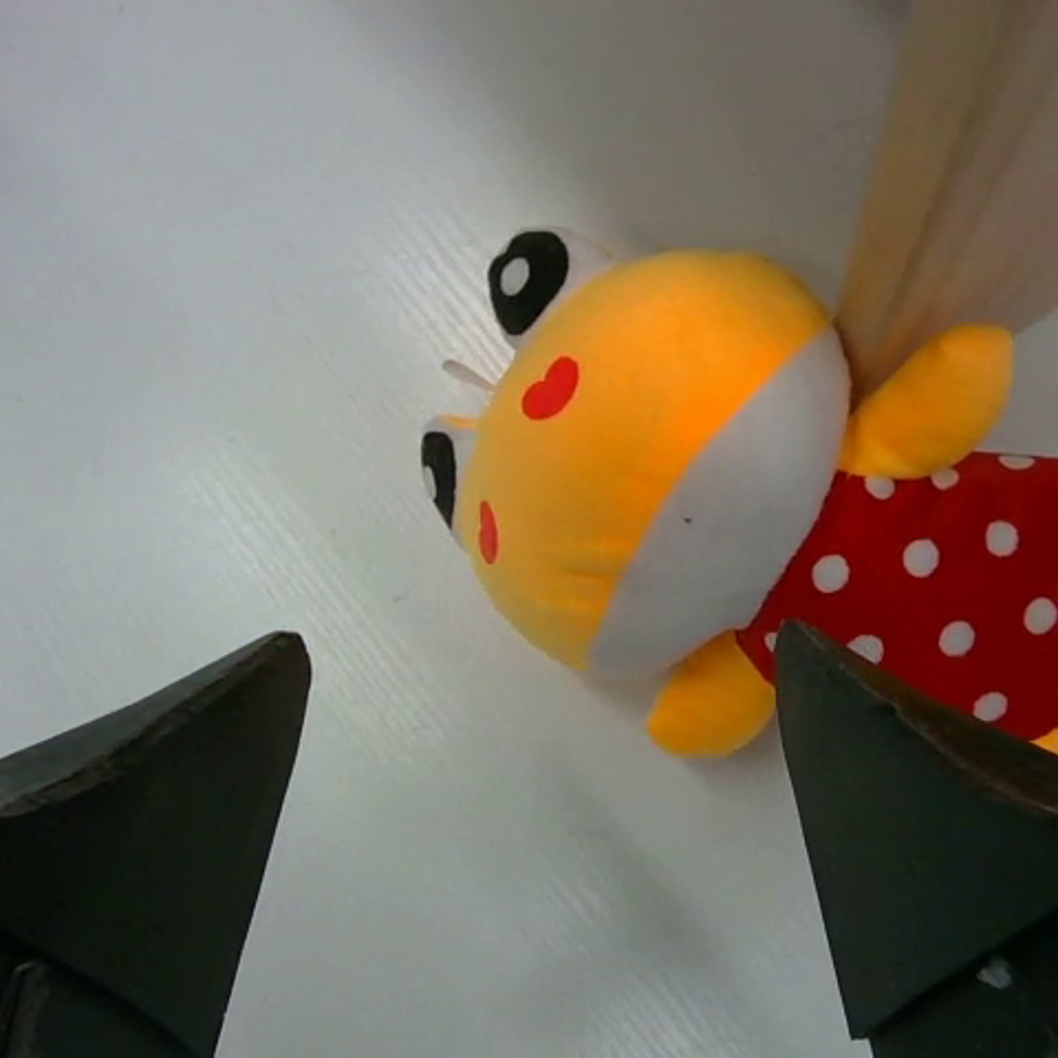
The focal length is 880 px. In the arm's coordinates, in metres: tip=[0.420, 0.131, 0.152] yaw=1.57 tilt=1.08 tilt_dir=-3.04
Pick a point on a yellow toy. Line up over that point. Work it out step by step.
Yellow toy: pixel (668, 486)
Where the gripper would land: (600, 667)
Gap right in the picture ≈ 0.021 m
Gap up in the picture ≈ 0.035 m
Picture right, in the arm's axes = (cos(yaw), sin(yaw)) = (cos(1.57), sin(1.57)) = (0.001, 1.000)
Picture up, in the arm's axes = (-sin(yaw), cos(yaw)) = (-1.000, 0.001)
Move = gap right × picture right + gap up × picture up = 0.021 × (0.001, 1.000) + 0.035 × (-1.000, 0.001) = (-0.035, 0.021) m
New position = tip + move = (0.420, 0.131) + (-0.035, 0.021) = (0.385, 0.152) m
Length of the move = √((-0.035)² + 0.021²) = 0.041 m
Already lined up (within 0.02 m)? 0.041 ≥ 0.02, so no
